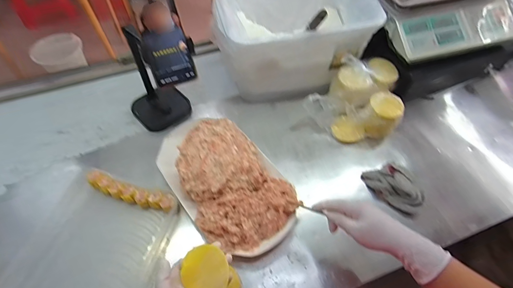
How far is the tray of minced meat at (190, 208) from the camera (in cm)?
58.9
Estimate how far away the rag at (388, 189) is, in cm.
60.4
